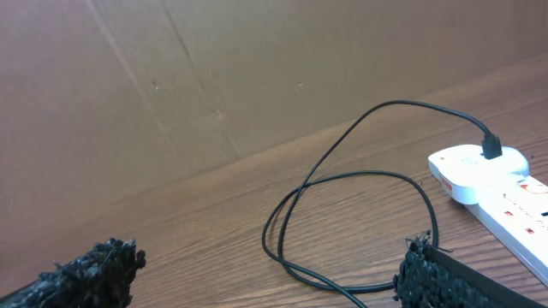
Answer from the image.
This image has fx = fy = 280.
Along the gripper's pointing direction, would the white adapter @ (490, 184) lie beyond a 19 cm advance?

no

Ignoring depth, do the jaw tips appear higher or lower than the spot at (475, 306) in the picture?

In the picture, the jaw tips appear higher than the spot at (475, 306).

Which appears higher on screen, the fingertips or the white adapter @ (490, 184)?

In the 2D image, the white adapter @ (490, 184) appears higher than the fingertips.

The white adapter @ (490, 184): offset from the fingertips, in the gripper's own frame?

Go 8.0 in to the right, 2.5 in down and 6.0 in forward.

